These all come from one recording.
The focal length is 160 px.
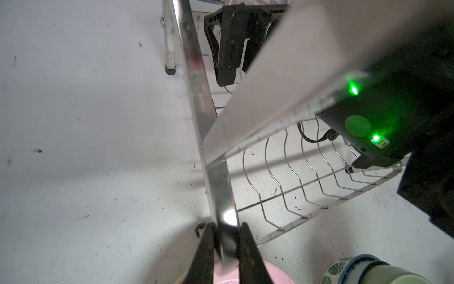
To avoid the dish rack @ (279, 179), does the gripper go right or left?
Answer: Left.
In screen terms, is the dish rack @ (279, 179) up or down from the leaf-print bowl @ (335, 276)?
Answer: Up.
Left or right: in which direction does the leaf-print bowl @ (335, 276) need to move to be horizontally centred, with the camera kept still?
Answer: Left.
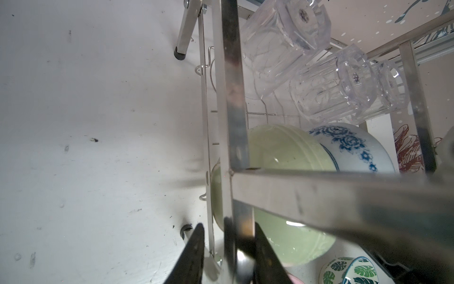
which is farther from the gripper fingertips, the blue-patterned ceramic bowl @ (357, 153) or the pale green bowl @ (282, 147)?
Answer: The blue-patterned ceramic bowl.
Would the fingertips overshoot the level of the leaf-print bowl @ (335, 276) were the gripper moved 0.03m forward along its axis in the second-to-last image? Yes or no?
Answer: No.
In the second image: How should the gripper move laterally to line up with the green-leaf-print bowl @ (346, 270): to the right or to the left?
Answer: Right.
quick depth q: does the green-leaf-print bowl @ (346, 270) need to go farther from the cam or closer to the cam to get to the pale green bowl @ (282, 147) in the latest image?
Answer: Closer.
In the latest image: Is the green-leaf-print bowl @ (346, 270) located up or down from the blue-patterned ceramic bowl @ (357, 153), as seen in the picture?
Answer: Down.
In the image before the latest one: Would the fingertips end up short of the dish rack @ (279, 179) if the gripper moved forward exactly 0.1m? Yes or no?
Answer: Yes.
